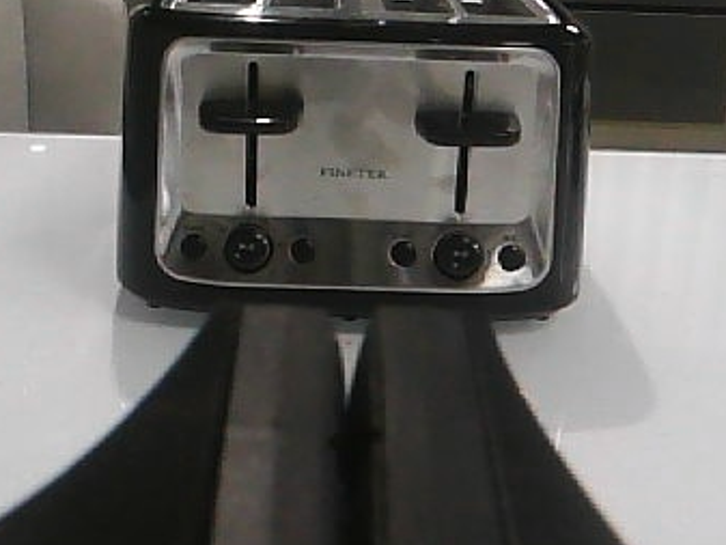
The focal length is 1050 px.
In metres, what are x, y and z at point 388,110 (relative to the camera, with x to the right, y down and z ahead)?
(0.014, -0.085, 0.552)

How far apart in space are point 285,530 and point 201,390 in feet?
0.07

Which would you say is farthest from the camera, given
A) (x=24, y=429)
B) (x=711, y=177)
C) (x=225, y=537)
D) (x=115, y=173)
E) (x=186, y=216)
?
(x=711, y=177)

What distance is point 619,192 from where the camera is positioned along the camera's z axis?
843 mm

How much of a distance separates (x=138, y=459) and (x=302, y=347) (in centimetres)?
2.7

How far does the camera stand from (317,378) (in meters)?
0.10

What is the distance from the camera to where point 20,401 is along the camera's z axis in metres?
0.51

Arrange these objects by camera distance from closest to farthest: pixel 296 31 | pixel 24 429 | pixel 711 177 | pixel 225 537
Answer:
pixel 225 537
pixel 24 429
pixel 296 31
pixel 711 177

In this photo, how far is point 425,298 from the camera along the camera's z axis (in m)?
0.58

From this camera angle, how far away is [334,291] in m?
0.58

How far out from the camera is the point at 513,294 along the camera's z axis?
1.916 feet

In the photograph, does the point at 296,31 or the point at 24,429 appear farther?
the point at 296,31

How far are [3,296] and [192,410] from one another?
557mm

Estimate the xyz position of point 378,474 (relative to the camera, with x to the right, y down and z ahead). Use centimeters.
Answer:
(0.1, 1.6, 8.6)

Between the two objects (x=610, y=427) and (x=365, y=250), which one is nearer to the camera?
(x=610, y=427)

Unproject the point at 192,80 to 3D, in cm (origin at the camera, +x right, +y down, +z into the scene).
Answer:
(-8.9, -10.0, 54.4)

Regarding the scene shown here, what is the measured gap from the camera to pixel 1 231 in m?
0.71

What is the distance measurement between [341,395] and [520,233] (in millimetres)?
488

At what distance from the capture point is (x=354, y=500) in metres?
0.09

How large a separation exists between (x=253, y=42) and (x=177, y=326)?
16.6 centimetres

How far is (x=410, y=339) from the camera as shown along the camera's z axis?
10.9 centimetres

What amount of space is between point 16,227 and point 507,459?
67.5 centimetres

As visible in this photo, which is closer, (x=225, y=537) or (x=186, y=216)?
(x=225, y=537)
